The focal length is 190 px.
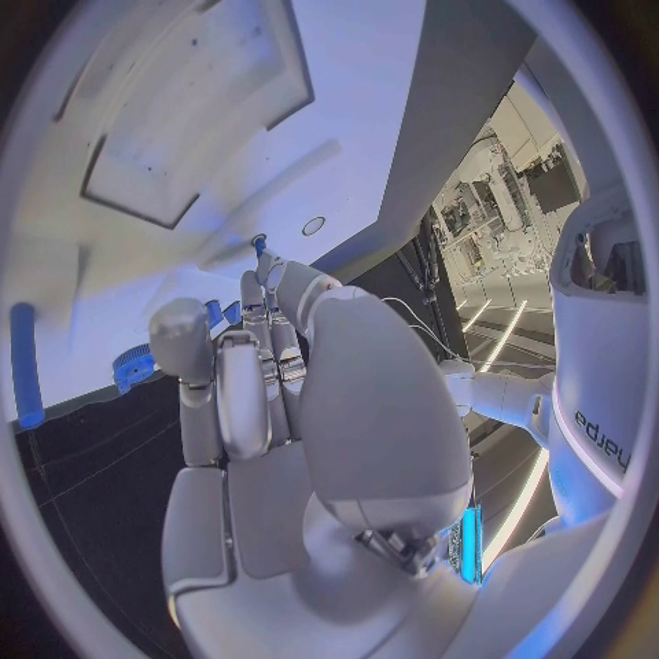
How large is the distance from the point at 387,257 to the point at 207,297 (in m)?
0.60

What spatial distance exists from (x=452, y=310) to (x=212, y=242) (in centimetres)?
152.8

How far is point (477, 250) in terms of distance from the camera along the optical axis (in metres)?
2.57

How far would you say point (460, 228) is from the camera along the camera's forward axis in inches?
102.64

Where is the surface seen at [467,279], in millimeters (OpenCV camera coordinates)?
(2808, -768, 2895)

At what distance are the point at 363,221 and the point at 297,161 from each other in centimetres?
15.3

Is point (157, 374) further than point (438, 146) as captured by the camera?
Yes

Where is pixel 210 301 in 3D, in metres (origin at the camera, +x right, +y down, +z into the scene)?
(-0.109, -0.021, 0.161)

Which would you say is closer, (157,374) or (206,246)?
(206,246)

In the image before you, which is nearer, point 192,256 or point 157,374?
point 192,256

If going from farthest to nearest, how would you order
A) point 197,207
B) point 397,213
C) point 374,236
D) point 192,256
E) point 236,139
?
1. point 374,236
2. point 397,213
3. point 192,256
4. point 197,207
5. point 236,139

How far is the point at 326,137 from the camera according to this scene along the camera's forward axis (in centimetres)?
7.9

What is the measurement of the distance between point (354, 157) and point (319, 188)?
0.03 meters

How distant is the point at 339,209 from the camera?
0.514 ft

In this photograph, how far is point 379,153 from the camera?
11.0 cm

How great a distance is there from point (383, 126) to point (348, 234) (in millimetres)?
142

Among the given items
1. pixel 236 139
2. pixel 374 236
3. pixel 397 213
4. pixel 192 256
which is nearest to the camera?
pixel 236 139

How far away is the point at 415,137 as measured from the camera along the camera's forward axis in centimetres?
10.7

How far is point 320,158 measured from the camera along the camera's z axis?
0.09m

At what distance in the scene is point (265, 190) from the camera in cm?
9.0

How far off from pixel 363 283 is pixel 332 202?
517 millimetres

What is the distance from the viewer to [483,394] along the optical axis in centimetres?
33.7

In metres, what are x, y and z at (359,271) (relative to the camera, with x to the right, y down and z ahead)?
(0.111, -0.142, 0.552)
